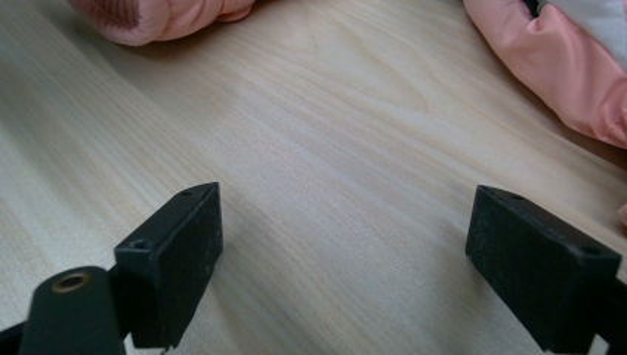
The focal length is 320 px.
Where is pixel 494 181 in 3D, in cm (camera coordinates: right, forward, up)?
(6.6, 11.6, -0.1)

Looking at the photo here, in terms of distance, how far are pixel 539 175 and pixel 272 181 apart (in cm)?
9.7

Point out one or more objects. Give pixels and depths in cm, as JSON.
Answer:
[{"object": "pink mitten", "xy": [562, 67], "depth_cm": 11.1}]

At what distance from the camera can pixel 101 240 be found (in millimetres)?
105

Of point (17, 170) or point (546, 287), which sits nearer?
point (546, 287)

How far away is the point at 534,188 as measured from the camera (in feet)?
0.375

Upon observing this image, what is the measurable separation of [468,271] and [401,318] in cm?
2.6

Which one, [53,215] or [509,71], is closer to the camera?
[53,215]

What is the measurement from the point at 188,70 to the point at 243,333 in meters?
0.111

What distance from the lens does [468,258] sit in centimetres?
10.2

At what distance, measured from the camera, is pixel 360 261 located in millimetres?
102

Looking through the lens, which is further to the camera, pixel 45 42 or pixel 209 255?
pixel 45 42

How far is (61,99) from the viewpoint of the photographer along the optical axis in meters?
0.134

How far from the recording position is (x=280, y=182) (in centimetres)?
11.5

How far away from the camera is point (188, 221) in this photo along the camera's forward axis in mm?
70

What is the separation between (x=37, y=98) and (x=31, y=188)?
1.79 inches

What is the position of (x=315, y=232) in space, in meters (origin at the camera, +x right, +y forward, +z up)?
(0.001, 0.106, -0.018)

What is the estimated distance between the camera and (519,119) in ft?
0.425
